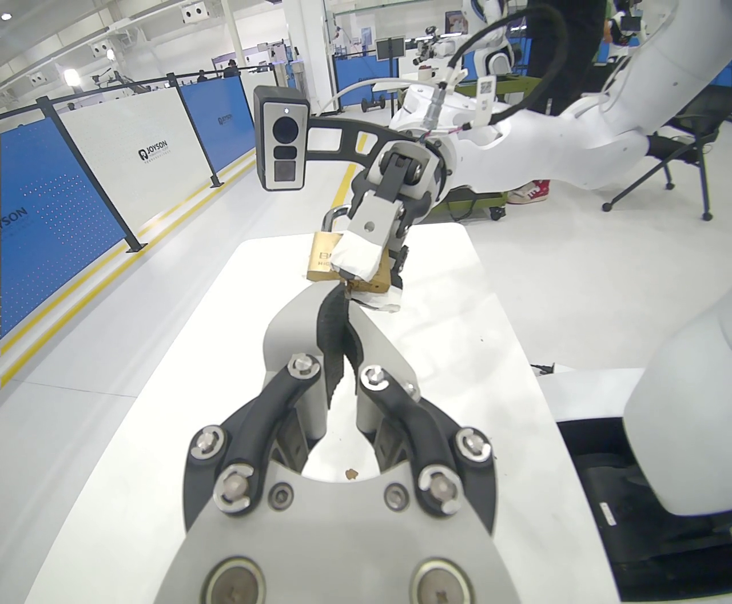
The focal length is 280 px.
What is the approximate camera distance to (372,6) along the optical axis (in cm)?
422.7

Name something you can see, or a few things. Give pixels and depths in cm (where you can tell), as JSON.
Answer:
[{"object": "key", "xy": [346, 290]}, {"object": "brass lock", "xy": [322, 261], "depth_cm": 14.8}]

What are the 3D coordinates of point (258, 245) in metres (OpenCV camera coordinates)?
(-0.234, -0.160, 0.727)

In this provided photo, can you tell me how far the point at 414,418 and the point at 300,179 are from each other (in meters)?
0.203

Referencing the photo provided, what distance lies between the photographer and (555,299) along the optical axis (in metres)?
1.274

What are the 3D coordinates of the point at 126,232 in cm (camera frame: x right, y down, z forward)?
(-178.7, -59.0, 214.8)

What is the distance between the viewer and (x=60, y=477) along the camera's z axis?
3.059 feet

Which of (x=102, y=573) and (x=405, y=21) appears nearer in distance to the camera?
(x=102, y=573)

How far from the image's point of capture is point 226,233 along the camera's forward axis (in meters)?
2.296

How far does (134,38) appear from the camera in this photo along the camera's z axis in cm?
410.5

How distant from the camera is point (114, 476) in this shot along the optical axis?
332 millimetres

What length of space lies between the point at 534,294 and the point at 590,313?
239 millimetres

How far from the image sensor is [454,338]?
16.81 inches

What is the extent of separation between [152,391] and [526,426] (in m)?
0.536

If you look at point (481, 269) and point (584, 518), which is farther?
point (481, 269)

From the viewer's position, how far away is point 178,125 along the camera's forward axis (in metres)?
2.609

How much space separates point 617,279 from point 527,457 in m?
1.577

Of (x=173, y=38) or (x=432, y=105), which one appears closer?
(x=432, y=105)
